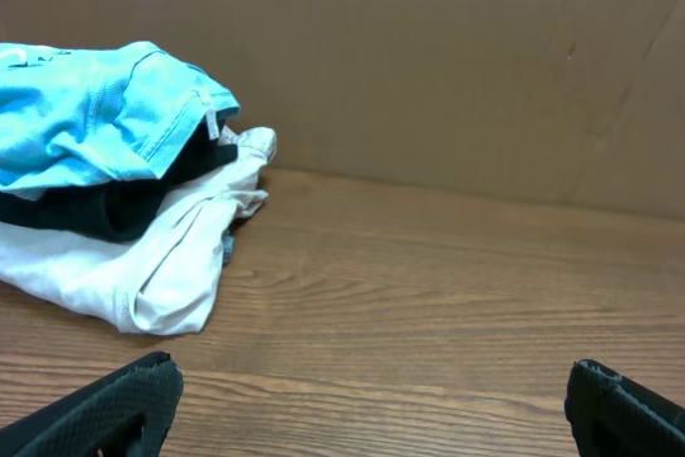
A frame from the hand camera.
Prompt: After going 23 centimeters forward, am I still short of the fabric at <140, 283>?
Response: No.

Prompt: After going 40 centimeters forward, am I still short of the light blue printed garment at <86, 116>?
Response: No.

Prompt: After going 10 centimeters forward, am I still short of the black garment at <109, 210>?
Response: Yes.

Prompt: how far sideways is the fabric at <140, 283> from the tool tip
Roughly is fine.
Response: The left-right offset of the fabric at <140, 283> with respect to the end effector is 17 centimeters left.

